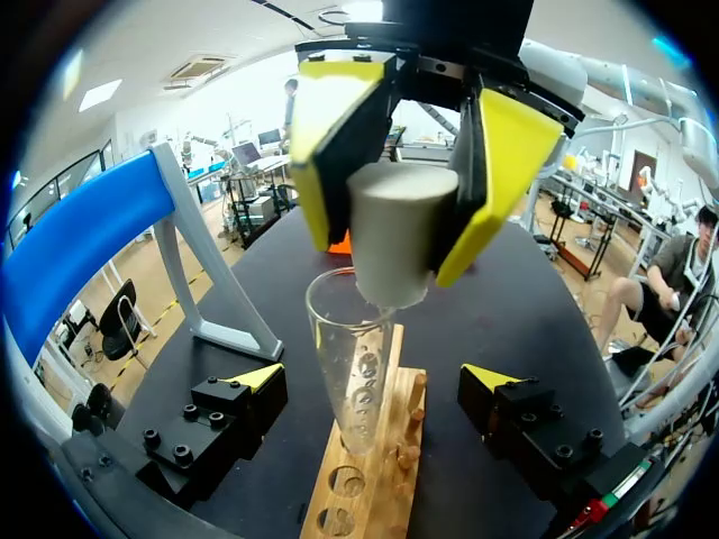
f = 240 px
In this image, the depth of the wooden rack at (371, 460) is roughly 0.115 m.
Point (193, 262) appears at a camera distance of 1.961 m.
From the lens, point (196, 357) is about 0.263 m away.
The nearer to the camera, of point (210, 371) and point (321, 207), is point (321, 207).
